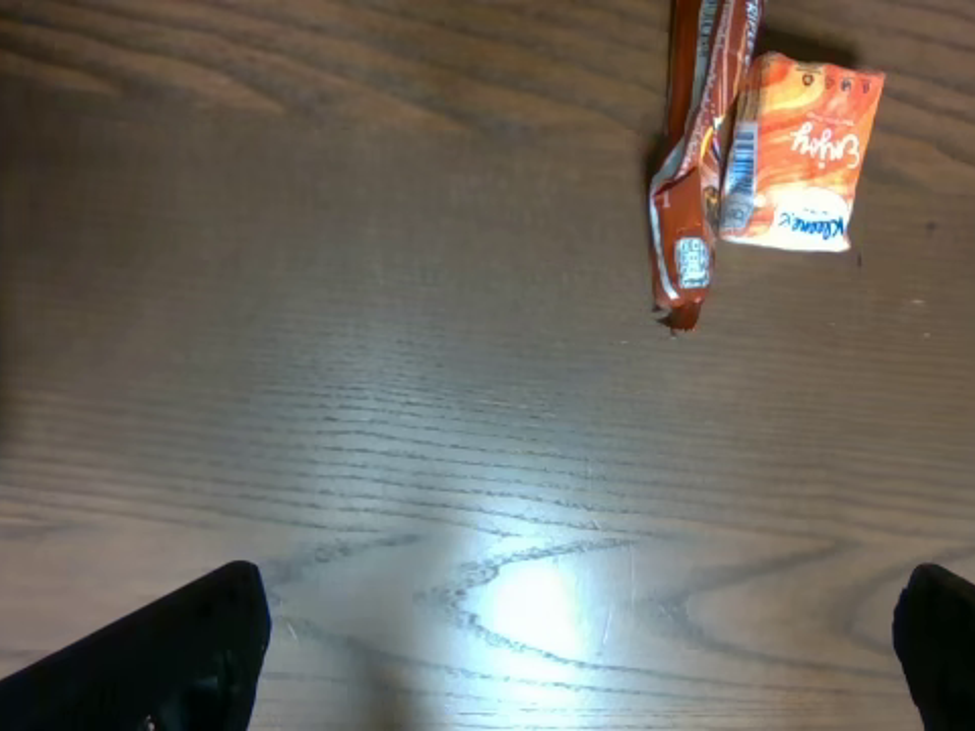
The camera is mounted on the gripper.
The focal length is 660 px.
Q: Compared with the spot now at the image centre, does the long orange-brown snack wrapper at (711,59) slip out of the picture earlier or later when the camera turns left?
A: earlier
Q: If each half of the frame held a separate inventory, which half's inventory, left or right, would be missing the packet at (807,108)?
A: left
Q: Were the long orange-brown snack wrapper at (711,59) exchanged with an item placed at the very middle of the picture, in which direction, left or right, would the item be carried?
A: right
